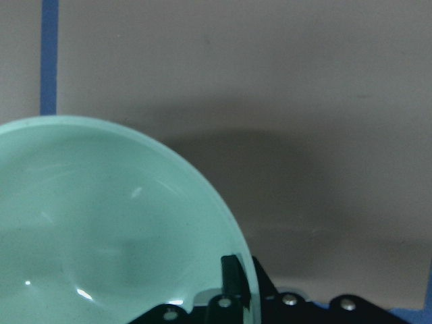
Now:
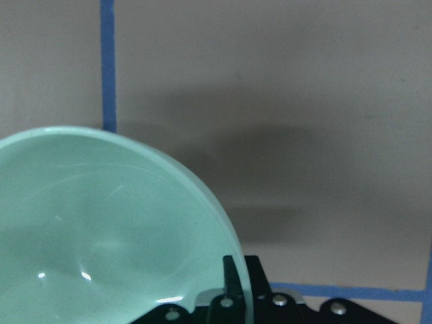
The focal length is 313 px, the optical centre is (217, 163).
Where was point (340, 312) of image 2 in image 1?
on the gripper
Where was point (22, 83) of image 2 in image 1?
out of view
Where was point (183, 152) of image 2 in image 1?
hidden
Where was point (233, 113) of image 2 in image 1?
[200, 86]
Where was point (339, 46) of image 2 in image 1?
[328, 10]
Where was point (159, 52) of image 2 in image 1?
[112, 9]
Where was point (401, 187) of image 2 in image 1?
[400, 184]
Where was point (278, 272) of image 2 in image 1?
hidden
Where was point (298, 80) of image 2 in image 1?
[278, 49]
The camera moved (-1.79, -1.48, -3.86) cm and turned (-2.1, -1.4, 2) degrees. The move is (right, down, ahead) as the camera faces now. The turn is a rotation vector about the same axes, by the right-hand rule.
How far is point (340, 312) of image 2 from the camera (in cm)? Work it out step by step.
Match in image 1: it moves with the camera, so can't triangulate
Depth by eye ~ 10.3 cm
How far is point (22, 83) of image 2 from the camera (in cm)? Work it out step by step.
Match in image 1: out of view, so can't triangulate
Depth by eye ~ 21.5 cm
